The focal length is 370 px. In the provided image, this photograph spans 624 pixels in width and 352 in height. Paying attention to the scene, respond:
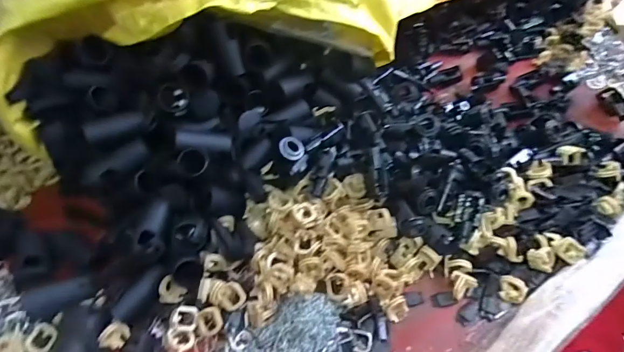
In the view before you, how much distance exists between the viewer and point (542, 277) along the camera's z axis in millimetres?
376

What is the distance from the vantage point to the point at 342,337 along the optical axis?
346mm

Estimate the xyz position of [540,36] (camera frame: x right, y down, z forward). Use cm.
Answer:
(39.2, -23.8, 64.4)

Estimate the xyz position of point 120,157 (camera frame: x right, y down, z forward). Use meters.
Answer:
(-0.196, -0.019, 0.384)

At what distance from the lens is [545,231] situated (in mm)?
400

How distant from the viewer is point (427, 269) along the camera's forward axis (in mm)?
390

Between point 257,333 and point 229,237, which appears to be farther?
point 229,237

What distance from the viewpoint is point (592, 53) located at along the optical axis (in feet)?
2.002

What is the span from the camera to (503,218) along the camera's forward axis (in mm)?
394

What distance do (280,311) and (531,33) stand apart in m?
0.625

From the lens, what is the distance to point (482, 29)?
667 millimetres

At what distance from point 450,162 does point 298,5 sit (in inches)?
9.39

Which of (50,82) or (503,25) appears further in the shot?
(503,25)

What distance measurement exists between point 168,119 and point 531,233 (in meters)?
0.402

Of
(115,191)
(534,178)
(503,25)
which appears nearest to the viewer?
(115,191)

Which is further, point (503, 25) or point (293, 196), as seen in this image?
point (503, 25)

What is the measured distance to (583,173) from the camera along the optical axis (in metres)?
0.420

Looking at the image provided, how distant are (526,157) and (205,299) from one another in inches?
14.68

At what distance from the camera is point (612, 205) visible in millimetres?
404

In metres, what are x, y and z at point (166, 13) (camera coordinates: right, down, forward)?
(-0.147, -0.164, 0.378)

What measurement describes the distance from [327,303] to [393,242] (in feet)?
0.345

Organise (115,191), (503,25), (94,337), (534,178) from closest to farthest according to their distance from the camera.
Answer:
1. (94,337)
2. (115,191)
3. (534,178)
4. (503,25)

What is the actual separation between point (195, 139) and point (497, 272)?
13.31 inches
